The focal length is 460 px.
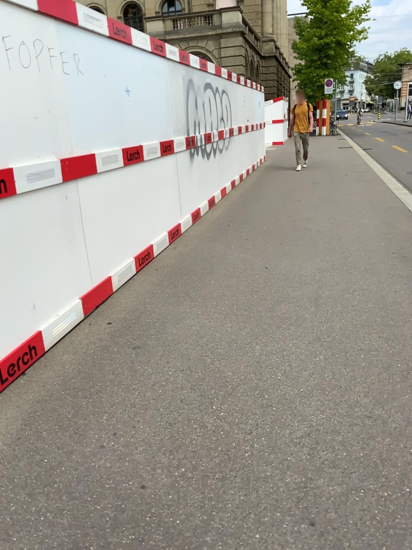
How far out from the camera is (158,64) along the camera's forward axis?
15.4 ft

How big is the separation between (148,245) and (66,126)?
169cm

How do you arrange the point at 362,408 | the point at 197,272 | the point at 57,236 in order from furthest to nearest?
the point at 197,272, the point at 57,236, the point at 362,408

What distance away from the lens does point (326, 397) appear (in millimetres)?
2291

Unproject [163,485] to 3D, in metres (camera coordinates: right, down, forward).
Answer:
(-0.17, 0.82, 1.77)

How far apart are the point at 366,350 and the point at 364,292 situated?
97 centimetres

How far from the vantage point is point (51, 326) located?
9.53 feet

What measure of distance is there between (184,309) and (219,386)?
1.07 m

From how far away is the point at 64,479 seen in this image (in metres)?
1.82

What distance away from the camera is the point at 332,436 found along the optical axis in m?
2.02

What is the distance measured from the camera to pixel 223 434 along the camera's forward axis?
6.74 ft

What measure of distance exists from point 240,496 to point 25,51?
2.56m

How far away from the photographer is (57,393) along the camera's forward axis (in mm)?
2396

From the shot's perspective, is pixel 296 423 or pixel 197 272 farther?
pixel 197 272

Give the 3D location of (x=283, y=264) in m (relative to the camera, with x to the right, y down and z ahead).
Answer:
(0.72, -0.09, 4.29)

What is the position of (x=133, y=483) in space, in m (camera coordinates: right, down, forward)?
(-0.29, 0.82, 1.79)

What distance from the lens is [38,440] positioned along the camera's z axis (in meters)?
2.05

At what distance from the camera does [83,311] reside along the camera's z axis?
3297 millimetres

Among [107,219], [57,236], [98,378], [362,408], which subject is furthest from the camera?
[107,219]

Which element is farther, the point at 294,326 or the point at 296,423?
the point at 294,326

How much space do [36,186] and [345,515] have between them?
7.64 feet

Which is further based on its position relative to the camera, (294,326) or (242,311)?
(242,311)

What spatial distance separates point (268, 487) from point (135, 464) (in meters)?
0.55
